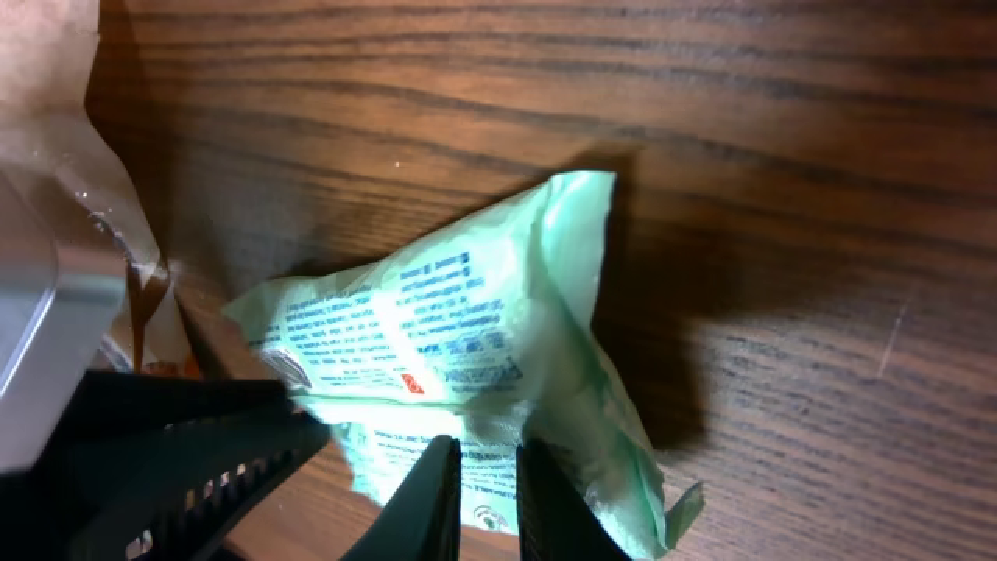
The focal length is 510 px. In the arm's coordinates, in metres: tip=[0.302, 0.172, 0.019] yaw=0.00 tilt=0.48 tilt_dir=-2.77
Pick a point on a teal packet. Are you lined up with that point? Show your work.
Teal packet: pixel (430, 343)
Going straight down, the gripper lands at: (503, 446)
Offset right in the picture: about -0.016 m
Offset up in the picture: about 0.019 m
Picture right, in the arm's axes = (cos(yaw), sin(yaw)) = (cos(0.00), sin(0.00)) = (1.000, 0.000)
Picture up, in the arm's axes = (-sin(yaw), cos(yaw)) = (0.000, 1.000)
Move = offset right * picture right + offset up * picture up = -0.016 * (1.000, 0.000) + 0.019 * (0.000, 1.000) = (-0.016, 0.019) m
Target = tip + move = (0.302, 0.172) + (-0.016, 0.019) = (0.286, 0.191) m
Length of the move = sqrt((-0.016)^2 + 0.019^2) = 0.025 m
Lined up (within 0.02 m)? 0.025 >= 0.02, so no
